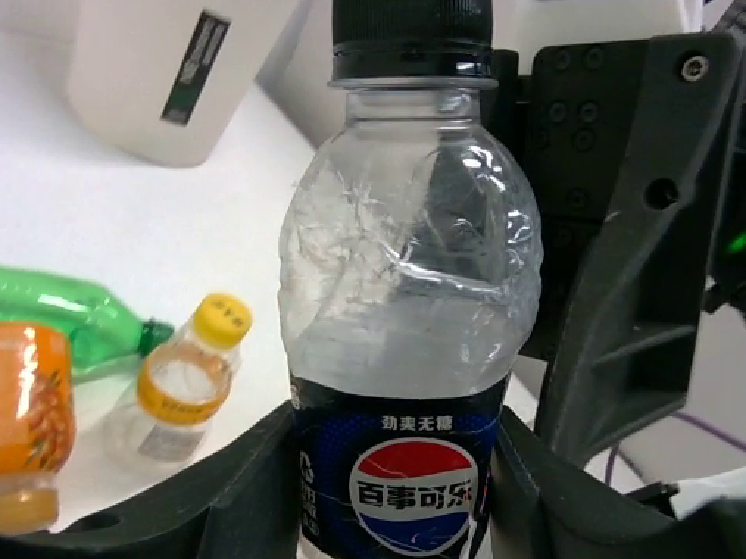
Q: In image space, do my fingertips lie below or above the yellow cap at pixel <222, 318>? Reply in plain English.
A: In the photo, the fingertips are below the yellow cap at pixel <222, 318>.
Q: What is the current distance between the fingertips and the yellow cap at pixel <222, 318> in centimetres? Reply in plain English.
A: approx 21.2 cm
